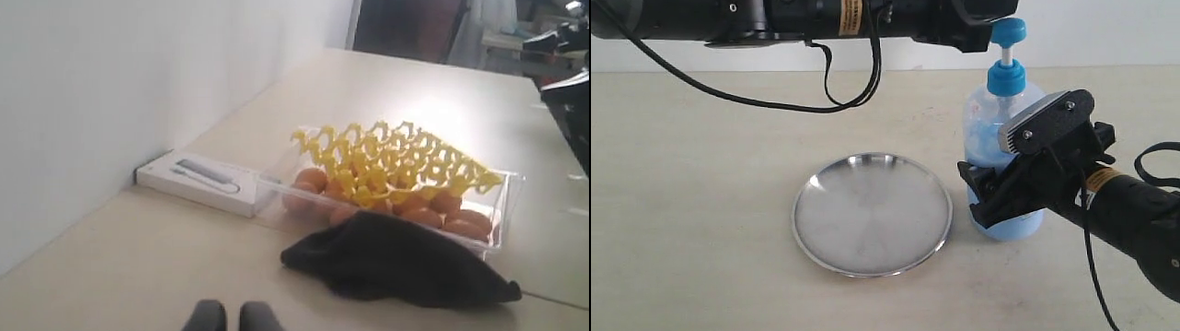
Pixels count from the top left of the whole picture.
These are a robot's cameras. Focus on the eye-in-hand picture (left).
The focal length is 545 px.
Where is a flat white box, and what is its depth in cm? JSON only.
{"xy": [200, 179], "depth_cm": 79.8}
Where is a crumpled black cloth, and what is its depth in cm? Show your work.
Location: (393, 264)
Opposite edges: (299, 241), (521, 291)
Size in pixels = sqrt((521 - 299)^2 + (291 - 241)^2) = 228 px
True size: about 25.7 cm
Distance = focal length * true size / size in pixels = 545 * 25.7 / 228 = 61.4 cm
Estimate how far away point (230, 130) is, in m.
1.08
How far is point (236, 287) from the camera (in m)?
0.60
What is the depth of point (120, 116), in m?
0.71
